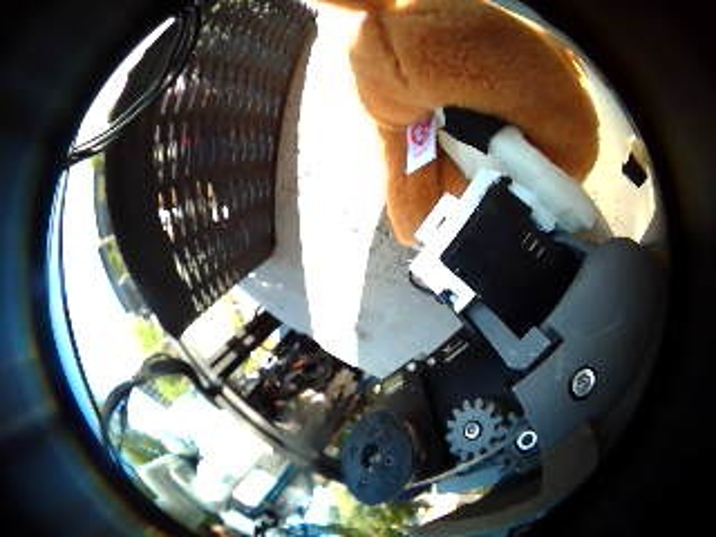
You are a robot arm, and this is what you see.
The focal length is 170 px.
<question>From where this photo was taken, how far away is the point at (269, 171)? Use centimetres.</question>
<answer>13.4 centimetres</answer>
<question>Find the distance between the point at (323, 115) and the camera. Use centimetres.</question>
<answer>10.4 centimetres</answer>
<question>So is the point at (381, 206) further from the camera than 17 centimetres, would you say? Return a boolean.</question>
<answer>False</answer>
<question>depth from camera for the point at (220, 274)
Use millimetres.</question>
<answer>125 millimetres</answer>
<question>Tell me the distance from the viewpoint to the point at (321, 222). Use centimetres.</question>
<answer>15.0 centimetres</answer>
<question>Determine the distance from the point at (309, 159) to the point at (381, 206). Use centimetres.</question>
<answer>7.3 centimetres</answer>
